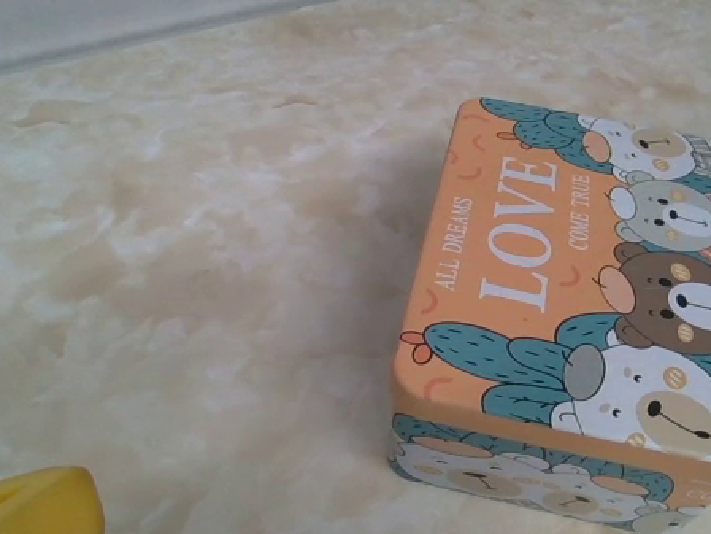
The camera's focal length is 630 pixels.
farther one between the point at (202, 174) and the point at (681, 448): the point at (202, 174)
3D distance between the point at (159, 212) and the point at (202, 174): 0.037 metres
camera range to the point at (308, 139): 0.400 metres
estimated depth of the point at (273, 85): 0.438 metres
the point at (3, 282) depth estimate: 0.323 metres
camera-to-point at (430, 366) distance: 0.207 metres
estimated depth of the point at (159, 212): 0.356 metres
